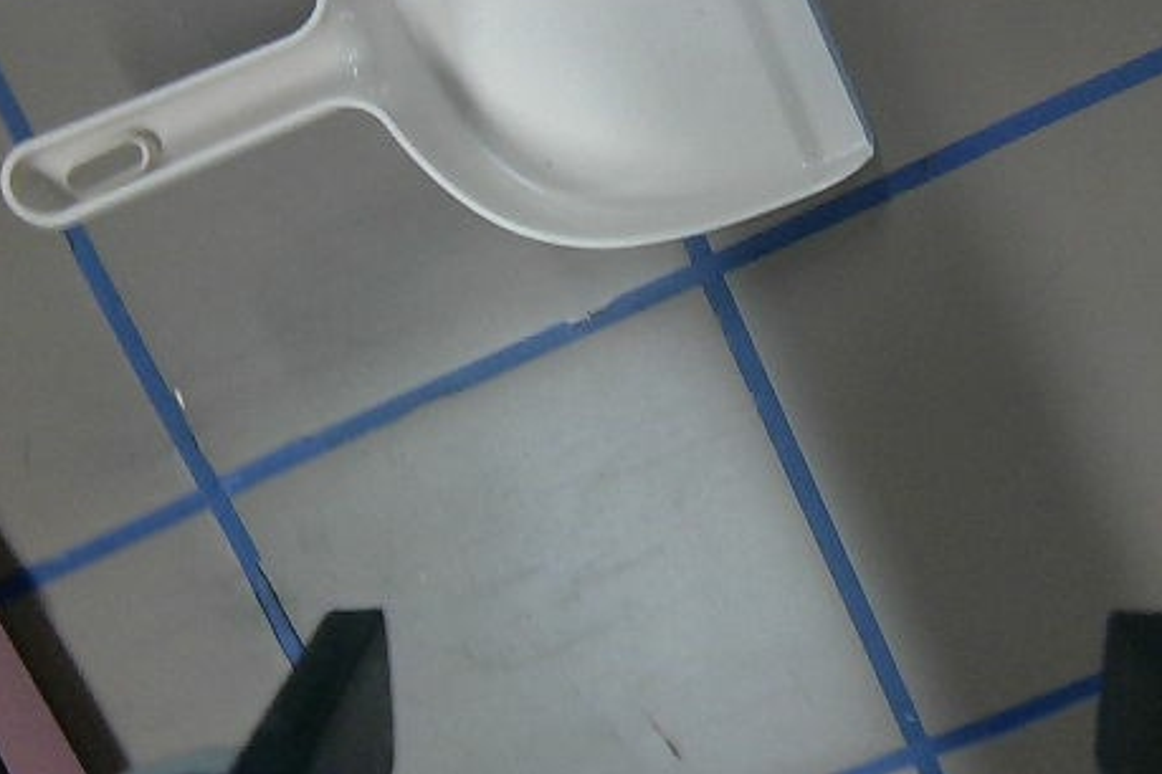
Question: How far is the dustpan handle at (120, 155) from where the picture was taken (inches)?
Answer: The camera is 19.7 in from the dustpan handle at (120, 155).

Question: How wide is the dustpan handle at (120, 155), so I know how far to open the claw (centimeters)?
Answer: 3.4 cm, roughly.

